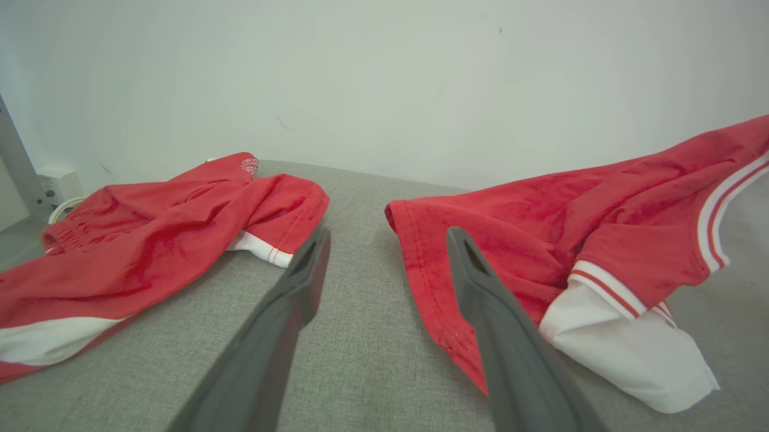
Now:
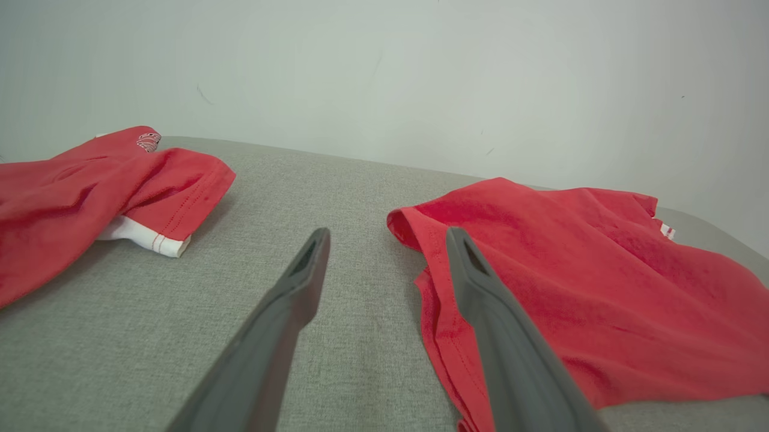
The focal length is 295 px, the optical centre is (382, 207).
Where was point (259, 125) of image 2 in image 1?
[329, 149]
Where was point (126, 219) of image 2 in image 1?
[246, 234]
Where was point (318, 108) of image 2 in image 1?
[382, 133]
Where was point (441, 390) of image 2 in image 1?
hidden
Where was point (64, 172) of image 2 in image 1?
[195, 192]
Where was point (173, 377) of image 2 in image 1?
[296, 370]
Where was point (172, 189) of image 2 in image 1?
[283, 209]
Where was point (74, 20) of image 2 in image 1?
[179, 58]
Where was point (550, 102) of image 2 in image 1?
[615, 127]
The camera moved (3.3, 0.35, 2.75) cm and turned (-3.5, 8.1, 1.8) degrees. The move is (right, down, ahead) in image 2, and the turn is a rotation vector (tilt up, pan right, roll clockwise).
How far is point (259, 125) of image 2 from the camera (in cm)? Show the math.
Same point in image 1: (329, 149)
Lens distortion: small
With the camera's turn undone = (329, 149) rotated by (3.5, -8.1, -1.8) degrees = (281, 130)
Shift in x = 281 - 259 = 22 px
Pixels from centre = 281 - 382 = -101 px
Depth = (focal length * move right - pixels from centre * move ahead) / shift = (295 * 3.3 - (-101) * 2.75) / 22 = (973.5 - (-277.75)) / 22 = 1251.25 / 22 = 56.9 cm
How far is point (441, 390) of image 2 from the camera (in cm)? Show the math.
Same point in image 1: hidden, so can't triangulate
Depth by eye: about 16.3 cm
